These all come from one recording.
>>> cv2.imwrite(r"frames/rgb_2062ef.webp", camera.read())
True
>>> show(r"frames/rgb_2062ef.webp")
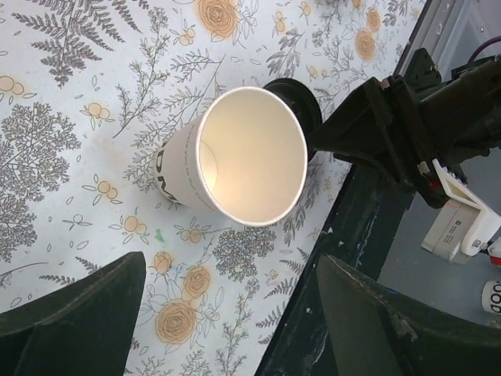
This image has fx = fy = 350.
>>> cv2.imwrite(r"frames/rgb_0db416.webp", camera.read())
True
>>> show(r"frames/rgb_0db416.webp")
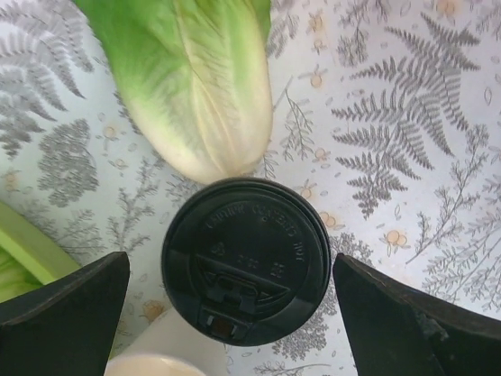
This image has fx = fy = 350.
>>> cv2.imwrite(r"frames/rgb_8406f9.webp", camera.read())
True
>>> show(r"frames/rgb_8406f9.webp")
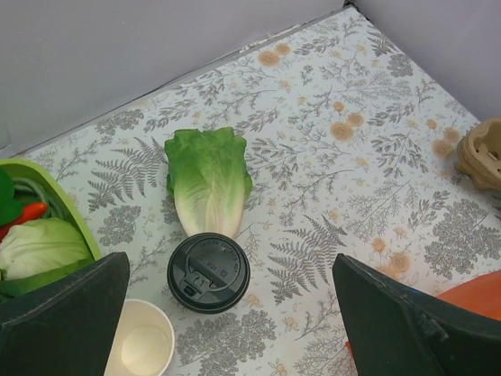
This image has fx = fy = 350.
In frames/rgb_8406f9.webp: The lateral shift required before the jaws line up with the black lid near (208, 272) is 27 millimeters to the left.
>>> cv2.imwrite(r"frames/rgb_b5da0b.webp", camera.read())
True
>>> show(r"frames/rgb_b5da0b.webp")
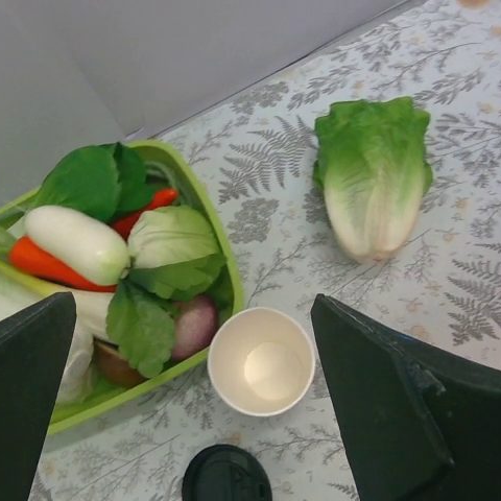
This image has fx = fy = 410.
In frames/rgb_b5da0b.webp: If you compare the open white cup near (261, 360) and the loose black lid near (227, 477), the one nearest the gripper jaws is the open white cup.
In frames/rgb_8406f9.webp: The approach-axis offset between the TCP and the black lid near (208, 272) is 116 millimeters.
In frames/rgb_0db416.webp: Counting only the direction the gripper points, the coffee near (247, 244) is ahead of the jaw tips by 22 millimeters.
